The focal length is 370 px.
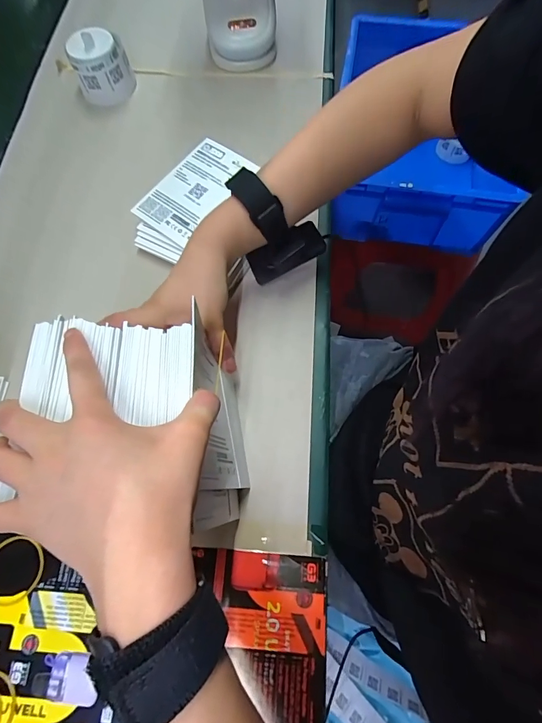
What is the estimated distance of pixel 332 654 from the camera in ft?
1.92

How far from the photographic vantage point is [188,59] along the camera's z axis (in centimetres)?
75.9

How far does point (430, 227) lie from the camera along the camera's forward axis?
0.62m

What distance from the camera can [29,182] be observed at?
464 millimetres

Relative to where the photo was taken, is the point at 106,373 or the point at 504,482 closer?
the point at 504,482

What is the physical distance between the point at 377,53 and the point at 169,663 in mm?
973

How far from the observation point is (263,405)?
31.7 cm

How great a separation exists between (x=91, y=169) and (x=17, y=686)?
1.750 ft

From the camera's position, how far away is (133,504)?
0.16 metres

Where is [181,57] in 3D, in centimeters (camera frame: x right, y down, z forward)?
(-18.3, -62.5, 75.5)

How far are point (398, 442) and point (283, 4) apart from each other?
1091 millimetres

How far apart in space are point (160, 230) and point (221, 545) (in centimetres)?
29.6

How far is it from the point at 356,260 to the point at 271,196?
0.59 metres

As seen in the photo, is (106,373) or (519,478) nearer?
(519,478)

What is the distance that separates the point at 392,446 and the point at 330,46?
0.65m

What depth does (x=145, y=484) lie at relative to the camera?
0.17 metres

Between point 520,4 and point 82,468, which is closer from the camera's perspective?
point 82,468

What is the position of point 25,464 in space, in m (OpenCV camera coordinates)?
(-0.122, 0.051, 0.183)

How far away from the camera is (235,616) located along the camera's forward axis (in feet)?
0.90

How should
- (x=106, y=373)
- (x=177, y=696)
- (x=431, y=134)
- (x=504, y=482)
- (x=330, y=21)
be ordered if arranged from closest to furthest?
1. (x=177, y=696)
2. (x=504, y=482)
3. (x=106, y=373)
4. (x=431, y=134)
5. (x=330, y=21)

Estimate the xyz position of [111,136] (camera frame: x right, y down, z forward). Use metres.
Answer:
(-0.208, -0.293, 0.480)

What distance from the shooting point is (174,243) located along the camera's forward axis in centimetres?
36.4

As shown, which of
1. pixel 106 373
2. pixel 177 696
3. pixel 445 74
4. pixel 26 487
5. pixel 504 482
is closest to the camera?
pixel 177 696
